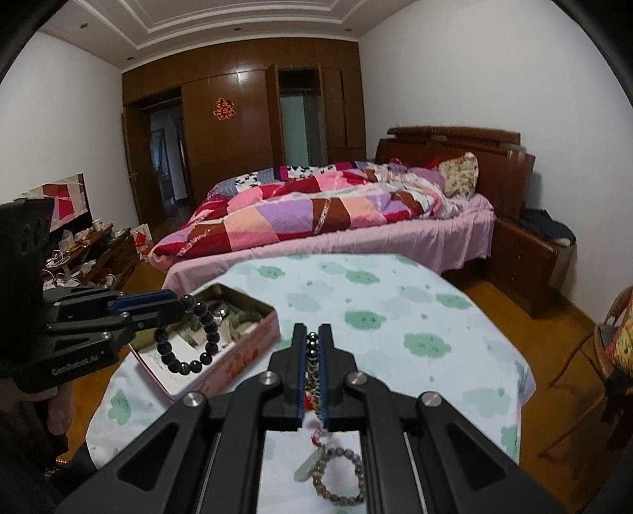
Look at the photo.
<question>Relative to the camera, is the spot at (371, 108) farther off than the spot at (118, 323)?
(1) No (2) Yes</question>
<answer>2</answer>
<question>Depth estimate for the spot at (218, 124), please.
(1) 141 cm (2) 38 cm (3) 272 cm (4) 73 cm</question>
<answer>3</answer>
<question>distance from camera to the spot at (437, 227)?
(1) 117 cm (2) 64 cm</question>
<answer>1</answer>
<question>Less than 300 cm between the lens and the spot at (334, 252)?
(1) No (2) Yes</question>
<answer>2</answer>
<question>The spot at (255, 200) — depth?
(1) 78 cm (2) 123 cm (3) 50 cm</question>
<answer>2</answer>
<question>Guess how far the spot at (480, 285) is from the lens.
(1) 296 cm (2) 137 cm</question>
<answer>2</answer>
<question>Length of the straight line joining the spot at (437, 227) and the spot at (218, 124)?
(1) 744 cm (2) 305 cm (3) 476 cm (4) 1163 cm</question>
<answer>2</answer>
